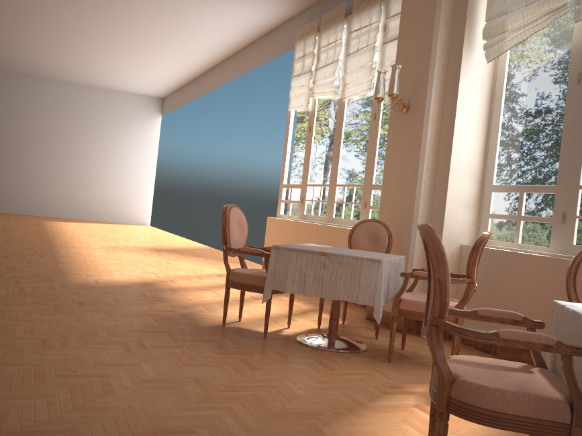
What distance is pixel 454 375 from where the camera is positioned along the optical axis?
2.06 metres

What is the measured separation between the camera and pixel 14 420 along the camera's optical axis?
228 cm

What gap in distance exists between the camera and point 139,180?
1822cm

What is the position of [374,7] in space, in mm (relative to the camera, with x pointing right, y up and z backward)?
(960, 2433, -6900)

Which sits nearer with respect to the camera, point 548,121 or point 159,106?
point 548,121

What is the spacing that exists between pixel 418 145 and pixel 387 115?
59.4 inches

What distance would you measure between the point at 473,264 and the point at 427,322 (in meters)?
1.75

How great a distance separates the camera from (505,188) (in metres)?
4.82

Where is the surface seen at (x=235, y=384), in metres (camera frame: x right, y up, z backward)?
(-0.29, -0.86, -3.08)

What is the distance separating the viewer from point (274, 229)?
28.5 feet

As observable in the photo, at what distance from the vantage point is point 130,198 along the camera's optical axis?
18.1 metres

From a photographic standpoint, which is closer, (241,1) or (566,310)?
(566,310)

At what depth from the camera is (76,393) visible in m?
2.66

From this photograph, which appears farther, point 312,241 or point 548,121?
point 312,241

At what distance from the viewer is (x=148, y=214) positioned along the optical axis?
723 inches

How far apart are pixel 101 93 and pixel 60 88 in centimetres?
118

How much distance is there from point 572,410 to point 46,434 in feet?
5.94

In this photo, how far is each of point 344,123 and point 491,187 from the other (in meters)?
2.77

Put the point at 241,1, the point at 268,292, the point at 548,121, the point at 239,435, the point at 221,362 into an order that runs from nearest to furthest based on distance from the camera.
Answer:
the point at 239,435 < the point at 221,362 < the point at 268,292 < the point at 548,121 < the point at 241,1

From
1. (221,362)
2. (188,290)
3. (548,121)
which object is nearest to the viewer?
(221,362)

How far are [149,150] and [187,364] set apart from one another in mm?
15695

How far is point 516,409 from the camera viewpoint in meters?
1.89

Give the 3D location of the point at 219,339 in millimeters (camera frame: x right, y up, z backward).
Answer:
(-485, -829, -4043)
